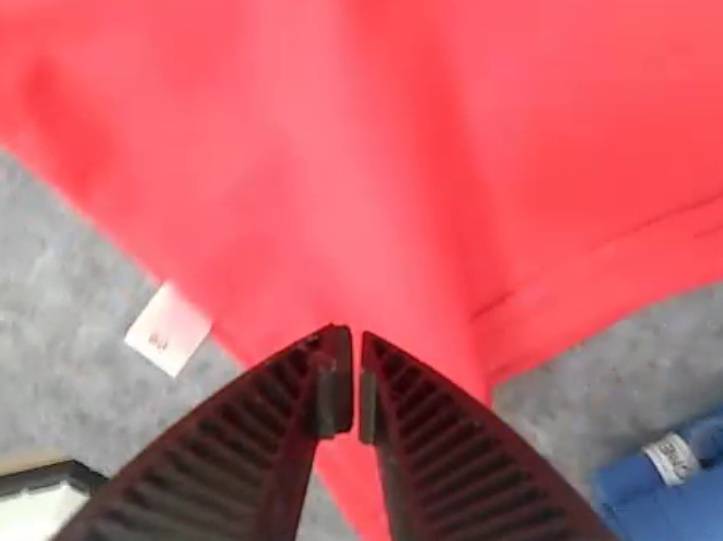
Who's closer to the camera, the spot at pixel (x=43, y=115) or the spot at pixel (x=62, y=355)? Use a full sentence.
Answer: In this photo, of the spot at pixel (x=43, y=115) and the spot at pixel (x=62, y=355), the one closer to the camera is the spot at pixel (x=43, y=115).
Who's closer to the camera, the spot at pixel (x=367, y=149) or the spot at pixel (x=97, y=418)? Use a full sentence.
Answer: In this photo, of the spot at pixel (x=367, y=149) and the spot at pixel (x=97, y=418), the one closer to the camera is the spot at pixel (x=367, y=149).
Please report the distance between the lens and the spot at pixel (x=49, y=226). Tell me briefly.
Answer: The depth of the spot at pixel (x=49, y=226) is 18.9 cm.
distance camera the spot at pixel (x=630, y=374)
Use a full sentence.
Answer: From the viewpoint of this photo, the spot at pixel (x=630, y=374) is 20.1 cm away.
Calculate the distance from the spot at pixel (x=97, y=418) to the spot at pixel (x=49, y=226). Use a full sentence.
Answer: The segment joining the spot at pixel (x=97, y=418) and the spot at pixel (x=49, y=226) has a length of 6.9 cm.
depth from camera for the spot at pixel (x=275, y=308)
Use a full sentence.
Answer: The spot at pixel (x=275, y=308) is at a depth of 19.6 cm.
